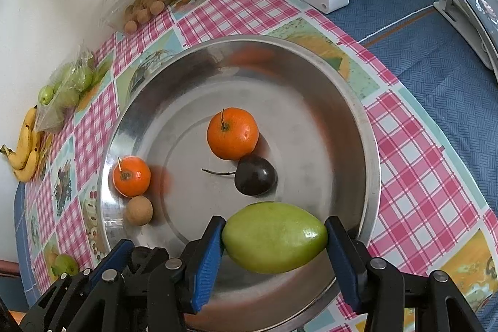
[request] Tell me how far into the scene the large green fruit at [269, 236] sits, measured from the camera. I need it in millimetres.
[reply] The camera is 99 mm from the large green fruit at [269, 236].
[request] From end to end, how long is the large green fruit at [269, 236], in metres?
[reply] 0.05 m, roughly.
